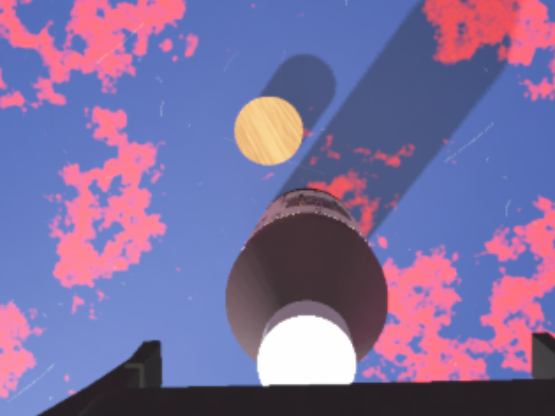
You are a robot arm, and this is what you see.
[INFO] depth order the point at x=395, y=348 vs the point at x=296, y=344 - farther: The point at x=395, y=348.
[INFO] depth order the cylinder @ x=268, y=131 vs the point at x=358, y=254 - farther: The cylinder @ x=268, y=131.
[INFO] depth order the bottle @ x=307, y=274 vs the point at x=196, y=57 - farther: The point at x=196, y=57.
[INFO] viewer distance to the point at x=168, y=312: 34 cm.
